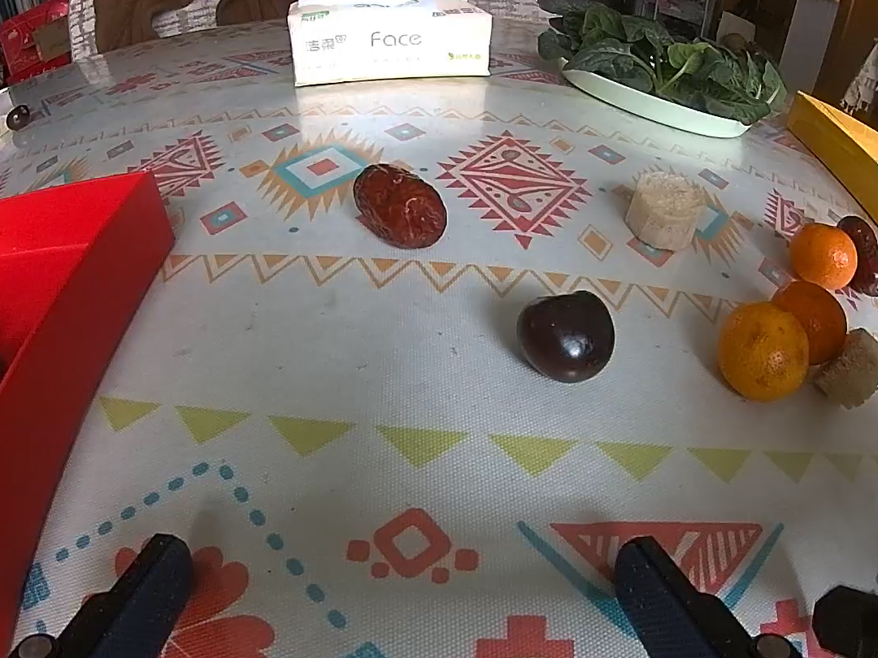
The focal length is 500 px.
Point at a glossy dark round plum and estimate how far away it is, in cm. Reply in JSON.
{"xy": [567, 332], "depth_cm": 13.2}
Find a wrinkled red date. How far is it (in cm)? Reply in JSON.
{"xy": [400, 207], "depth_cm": 16.8}
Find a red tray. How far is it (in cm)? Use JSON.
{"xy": [39, 280], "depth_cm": 17.7}
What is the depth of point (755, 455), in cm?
13.1
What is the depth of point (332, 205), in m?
0.20
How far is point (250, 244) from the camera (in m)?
0.19
